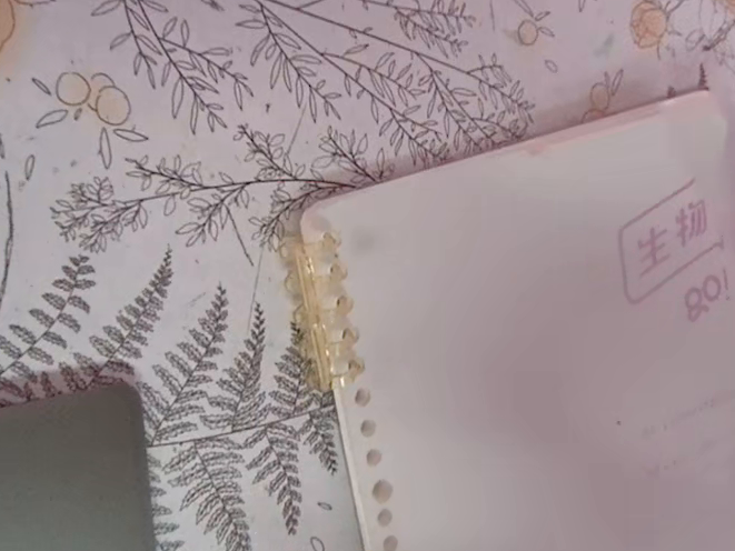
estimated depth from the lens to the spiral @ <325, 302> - 21.2cm.
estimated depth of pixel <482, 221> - 23.7cm.
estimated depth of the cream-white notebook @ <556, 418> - 26.3cm.
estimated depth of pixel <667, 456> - 29.1cm.
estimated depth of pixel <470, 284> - 23.8cm.
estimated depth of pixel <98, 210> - 18.8cm.
